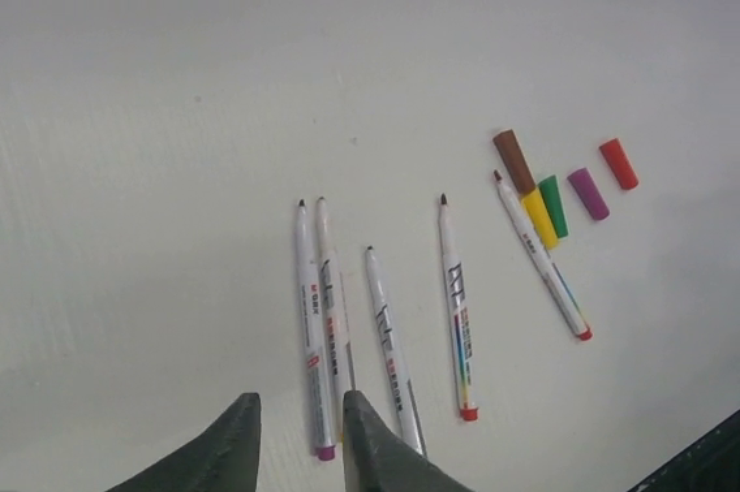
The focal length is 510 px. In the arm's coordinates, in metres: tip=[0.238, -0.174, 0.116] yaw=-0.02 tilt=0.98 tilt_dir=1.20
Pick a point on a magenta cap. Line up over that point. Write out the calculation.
Magenta cap: pixel (579, 178)
Where the gripper would land: (213, 382)
Error right in the picture ≈ 0.250 m
Error up in the picture ≈ 0.135 m
Picture right, in the arm's axes = (cos(yaw), sin(yaw)) = (cos(-0.02), sin(-0.02)) = (1.000, -0.020)
Picture up, in the arm's axes = (-sin(yaw), cos(yaw)) = (0.020, 1.000)
Move = error right · picture right + error up · picture up = 0.250 · (1.000, -0.020) + 0.135 · (0.020, 1.000) = (0.253, 0.130) m
Target = tip + move = (0.238, -0.174) + (0.253, 0.130) = (0.491, -0.044) m
Length of the move = √(0.253² + 0.130²) = 0.284 m
Lined up before moving (within 0.02 m)? 0.284 ≥ 0.02, so no
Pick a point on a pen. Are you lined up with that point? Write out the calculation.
Pen: pixel (562, 296)
Where the gripper would land: (213, 382)
Error right in the picture ≈ 0.234 m
Error up in the picture ≈ 0.053 m
Picture right, in the arm's axes = (cos(yaw), sin(yaw)) = (cos(-0.02), sin(-0.02)) = (1.000, -0.020)
Picture up, in the arm's axes = (-sin(yaw), cos(yaw)) = (0.020, 1.000)
Move = error right · picture right + error up · picture up = 0.234 · (1.000, -0.020) + 0.053 · (0.020, 1.000) = (0.235, 0.048) m
Target = tip + move = (0.238, -0.174) + (0.235, 0.048) = (0.473, -0.126) m
Length of the move = √(0.235² + 0.048²) = 0.240 m
Lined up (within 0.02 m)? 0.240 ≥ 0.02, so no
